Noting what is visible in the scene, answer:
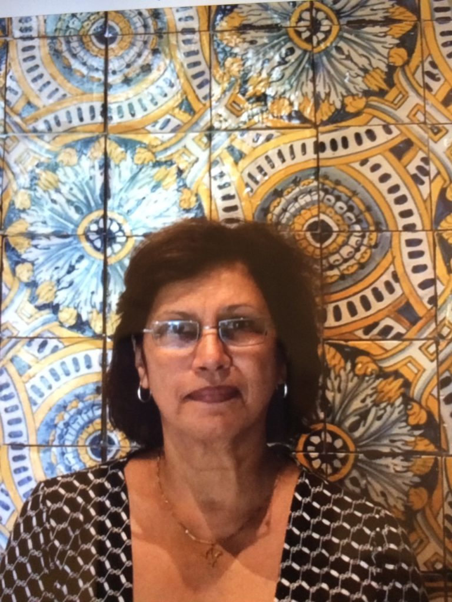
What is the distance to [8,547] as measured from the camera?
0.67m

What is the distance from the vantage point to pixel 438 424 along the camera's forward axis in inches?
24.9

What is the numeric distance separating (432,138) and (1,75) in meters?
0.55

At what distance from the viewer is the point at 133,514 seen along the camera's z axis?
648mm

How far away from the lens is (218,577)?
2.02 ft

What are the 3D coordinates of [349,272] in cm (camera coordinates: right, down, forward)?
(14, -3, 65)

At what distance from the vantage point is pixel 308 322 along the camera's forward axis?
25.3 inches

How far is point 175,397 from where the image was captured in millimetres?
630

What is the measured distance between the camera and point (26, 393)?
0.67 metres

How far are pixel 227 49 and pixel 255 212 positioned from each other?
0.21 metres

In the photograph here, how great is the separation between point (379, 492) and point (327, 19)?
0.57 m

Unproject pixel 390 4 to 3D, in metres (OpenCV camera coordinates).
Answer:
(0.20, -0.37, 0.69)

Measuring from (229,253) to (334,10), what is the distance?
1.10 feet

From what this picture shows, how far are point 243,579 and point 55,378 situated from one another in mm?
316

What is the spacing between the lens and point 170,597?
61cm

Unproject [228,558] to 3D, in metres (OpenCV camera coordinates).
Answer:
(0.00, 0.29, 0.62)

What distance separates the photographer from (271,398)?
63 cm

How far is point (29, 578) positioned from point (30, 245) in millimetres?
399
